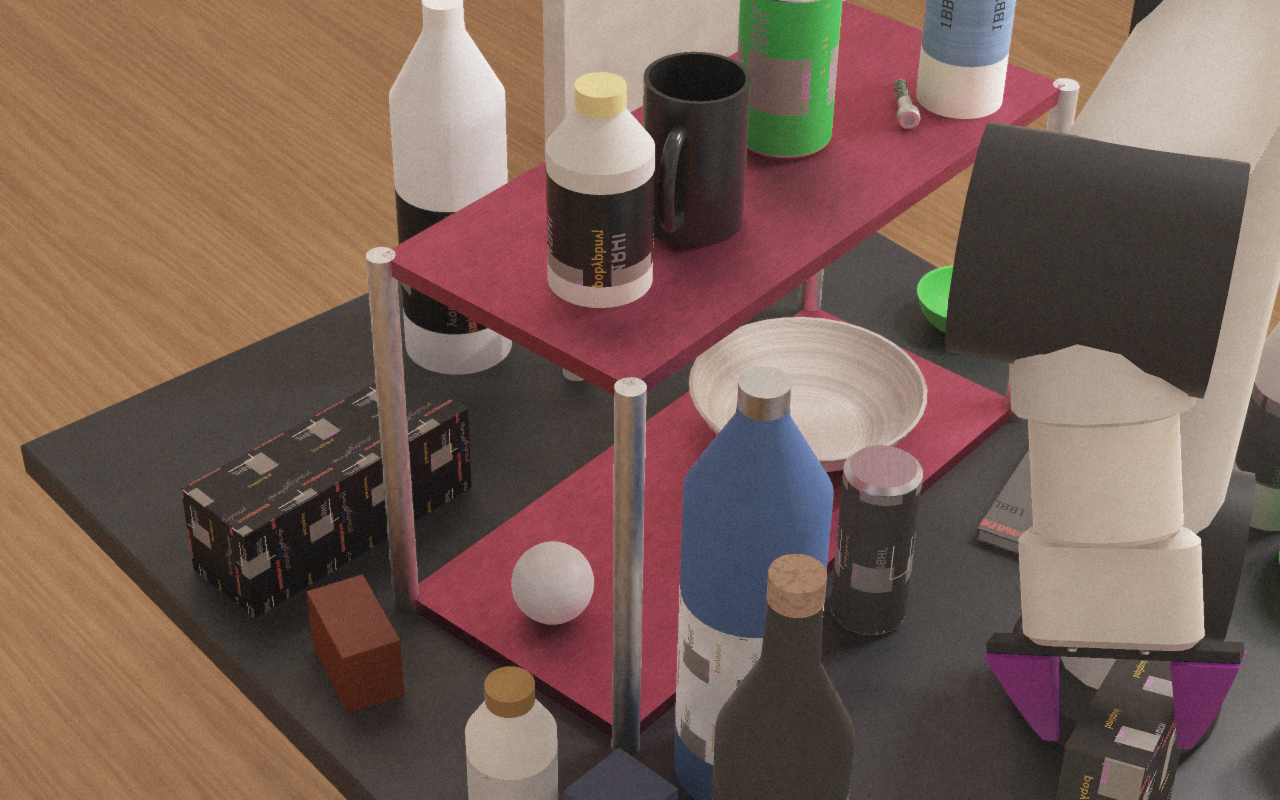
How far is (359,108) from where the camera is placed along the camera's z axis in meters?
3.40

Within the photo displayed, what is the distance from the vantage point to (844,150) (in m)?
1.41

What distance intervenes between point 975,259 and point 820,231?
0.40 m

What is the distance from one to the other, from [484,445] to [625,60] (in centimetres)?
145.6

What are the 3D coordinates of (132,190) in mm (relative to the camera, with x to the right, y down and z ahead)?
(-771, -318, 3188)

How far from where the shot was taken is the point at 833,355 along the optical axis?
1.67m

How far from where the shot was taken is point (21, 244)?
10.061ft

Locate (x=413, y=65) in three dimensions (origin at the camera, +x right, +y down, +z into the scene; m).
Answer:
(-0.169, -0.249, 1.561)

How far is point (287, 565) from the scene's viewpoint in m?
1.47

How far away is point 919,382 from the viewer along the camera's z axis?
160.5 cm

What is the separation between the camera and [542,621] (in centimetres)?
143.2

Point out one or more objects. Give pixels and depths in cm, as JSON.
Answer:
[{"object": "mug", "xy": [697, 145], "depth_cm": 127.0}, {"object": "bottle", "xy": [786, 703], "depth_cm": 109.6}]

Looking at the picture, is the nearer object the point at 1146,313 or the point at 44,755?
the point at 1146,313

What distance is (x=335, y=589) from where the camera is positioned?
1.42 meters

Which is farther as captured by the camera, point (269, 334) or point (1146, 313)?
point (269, 334)

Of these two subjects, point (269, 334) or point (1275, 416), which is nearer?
point (1275, 416)

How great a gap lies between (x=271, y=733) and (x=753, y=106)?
118.1 centimetres

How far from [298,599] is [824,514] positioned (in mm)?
452
